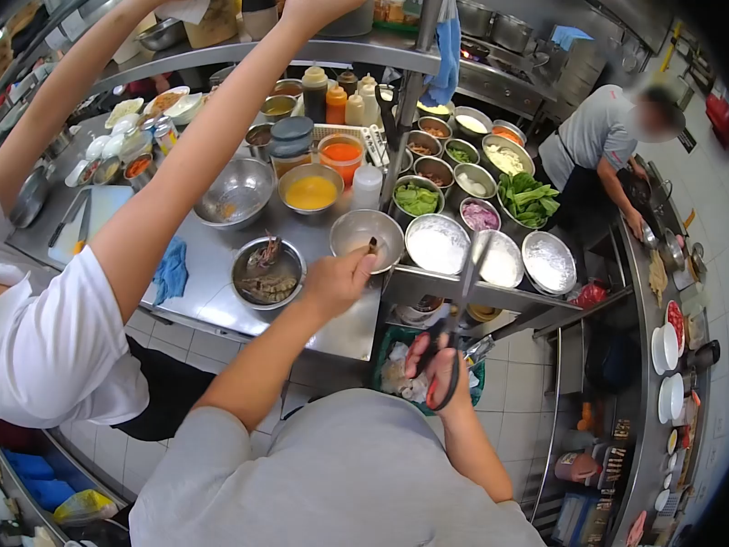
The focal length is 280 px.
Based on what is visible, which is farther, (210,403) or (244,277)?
(244,277)

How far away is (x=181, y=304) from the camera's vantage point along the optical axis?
604 millimetres

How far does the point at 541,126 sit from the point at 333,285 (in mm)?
2985

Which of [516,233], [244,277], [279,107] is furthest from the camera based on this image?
[279,107]

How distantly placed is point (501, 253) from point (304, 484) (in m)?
0.668

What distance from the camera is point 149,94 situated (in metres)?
1.299

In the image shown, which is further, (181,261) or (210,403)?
(181,261)

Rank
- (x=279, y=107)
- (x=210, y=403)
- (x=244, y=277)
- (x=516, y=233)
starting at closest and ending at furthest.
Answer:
1. (x=210, y=403)
2. (x=244, y=277)
3. (x=516, y=233)
4. (x=279, y=107)

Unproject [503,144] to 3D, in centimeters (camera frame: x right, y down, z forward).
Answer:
(51.3, -46.4, 85.0)

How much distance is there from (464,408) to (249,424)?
0.301 meters

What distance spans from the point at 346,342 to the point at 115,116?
5.453 ft

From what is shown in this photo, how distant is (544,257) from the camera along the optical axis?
0.662 m

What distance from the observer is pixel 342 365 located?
4.396 feet

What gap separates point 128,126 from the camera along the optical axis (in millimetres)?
815

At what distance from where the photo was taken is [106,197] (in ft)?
2.563

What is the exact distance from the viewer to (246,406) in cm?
32.5

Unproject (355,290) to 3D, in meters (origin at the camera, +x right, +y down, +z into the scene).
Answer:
(-0.012, 0.024, 0.397)

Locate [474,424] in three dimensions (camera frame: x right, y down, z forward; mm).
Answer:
(157, 207, 328)

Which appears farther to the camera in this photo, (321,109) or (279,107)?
(279,107)

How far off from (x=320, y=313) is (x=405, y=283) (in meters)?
0.581

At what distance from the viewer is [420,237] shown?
68.0cm

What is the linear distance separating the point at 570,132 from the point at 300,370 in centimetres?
183.5

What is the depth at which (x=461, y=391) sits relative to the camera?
322 mm
